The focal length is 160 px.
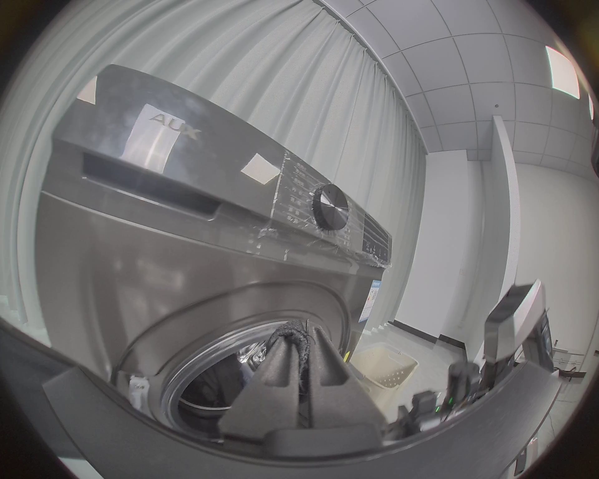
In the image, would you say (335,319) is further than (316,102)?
No

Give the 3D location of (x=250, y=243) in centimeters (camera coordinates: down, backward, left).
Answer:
(0.5, -15.4, 4.8)

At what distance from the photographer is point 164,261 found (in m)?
0.11

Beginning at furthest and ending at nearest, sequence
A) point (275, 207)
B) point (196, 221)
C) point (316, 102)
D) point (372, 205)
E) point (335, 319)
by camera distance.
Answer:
point (372, 205) → point (316, 102) → point (335, 319) → point (275, 207) → point (196, 221)

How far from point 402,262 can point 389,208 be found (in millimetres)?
855

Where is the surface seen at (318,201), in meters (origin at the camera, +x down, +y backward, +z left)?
(-0.044, -0.189, -0.023)

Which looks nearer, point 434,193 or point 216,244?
point 216,244

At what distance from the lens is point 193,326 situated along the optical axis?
13.7 centimetres

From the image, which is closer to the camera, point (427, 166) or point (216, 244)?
point (216, 244)

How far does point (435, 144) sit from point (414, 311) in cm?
268.8

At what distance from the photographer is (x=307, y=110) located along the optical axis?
0.76 metres

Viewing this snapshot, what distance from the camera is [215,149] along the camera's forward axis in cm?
11.8

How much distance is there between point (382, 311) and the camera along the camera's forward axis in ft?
5.69

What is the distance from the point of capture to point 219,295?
148 millimetres

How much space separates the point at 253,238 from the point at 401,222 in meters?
1.92

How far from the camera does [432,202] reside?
204.8 centimetres

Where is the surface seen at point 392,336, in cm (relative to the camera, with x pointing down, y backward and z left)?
(124.0, -169.1, -117.6)

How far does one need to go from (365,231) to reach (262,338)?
9.74 inches

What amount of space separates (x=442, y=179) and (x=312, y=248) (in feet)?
9.92

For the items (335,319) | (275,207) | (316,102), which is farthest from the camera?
(316,102)

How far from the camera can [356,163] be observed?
103.3 cm

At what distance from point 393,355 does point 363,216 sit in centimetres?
89.6

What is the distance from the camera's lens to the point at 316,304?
25.1cm
